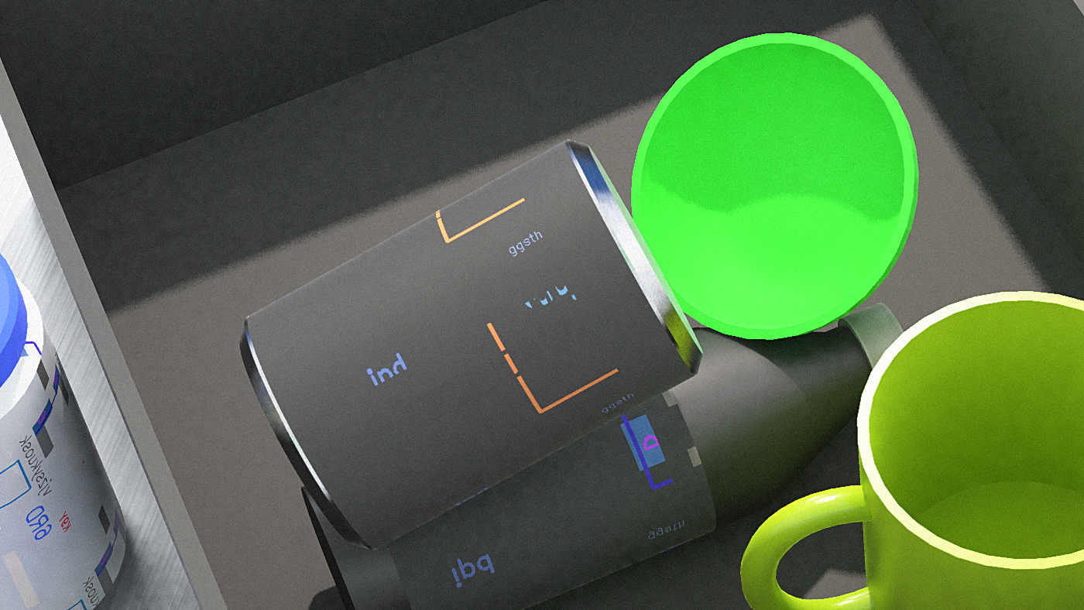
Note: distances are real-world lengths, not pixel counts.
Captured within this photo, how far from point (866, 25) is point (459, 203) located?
0.24 m

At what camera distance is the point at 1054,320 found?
2.984 ft

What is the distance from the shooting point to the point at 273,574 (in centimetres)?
99.6

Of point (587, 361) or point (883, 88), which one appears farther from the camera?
point (883, 88)

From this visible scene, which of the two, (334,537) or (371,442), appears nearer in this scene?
(371,442)

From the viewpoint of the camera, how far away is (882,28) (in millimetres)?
1092

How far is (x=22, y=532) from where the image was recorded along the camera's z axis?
94.5cm

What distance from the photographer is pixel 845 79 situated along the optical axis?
0.97 meters

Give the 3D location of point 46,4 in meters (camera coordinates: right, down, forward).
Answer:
(-0.155, -0.094, 1.023)

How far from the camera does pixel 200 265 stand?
106.7 cm

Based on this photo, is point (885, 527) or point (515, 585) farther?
point (515, 585)

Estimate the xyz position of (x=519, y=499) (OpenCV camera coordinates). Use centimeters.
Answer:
(-0.6, 5.6, 93.8)

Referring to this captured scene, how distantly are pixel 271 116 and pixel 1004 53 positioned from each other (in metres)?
0.25

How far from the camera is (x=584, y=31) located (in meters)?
1.11

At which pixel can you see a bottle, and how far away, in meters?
[629,478], 0.942 meters

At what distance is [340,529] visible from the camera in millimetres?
891

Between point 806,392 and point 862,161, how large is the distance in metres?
0.07

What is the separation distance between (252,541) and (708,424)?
0.503 ft
